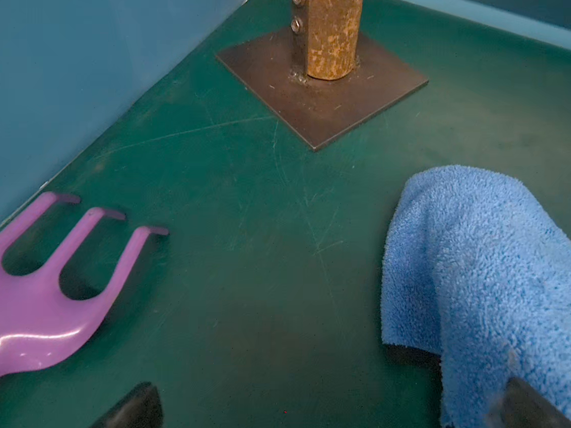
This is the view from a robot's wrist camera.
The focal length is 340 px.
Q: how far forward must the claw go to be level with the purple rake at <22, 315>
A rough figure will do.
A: 5 cm
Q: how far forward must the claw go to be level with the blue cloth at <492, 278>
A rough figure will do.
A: 4 cm
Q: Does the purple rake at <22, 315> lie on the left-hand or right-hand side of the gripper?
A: Left
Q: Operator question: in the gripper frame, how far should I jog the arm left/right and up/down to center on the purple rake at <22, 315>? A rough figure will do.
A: Left: 14 cm / down: 3 cm
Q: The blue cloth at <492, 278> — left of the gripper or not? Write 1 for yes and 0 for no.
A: 0
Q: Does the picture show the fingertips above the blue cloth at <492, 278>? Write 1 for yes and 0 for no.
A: 0
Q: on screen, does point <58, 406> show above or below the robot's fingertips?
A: Below
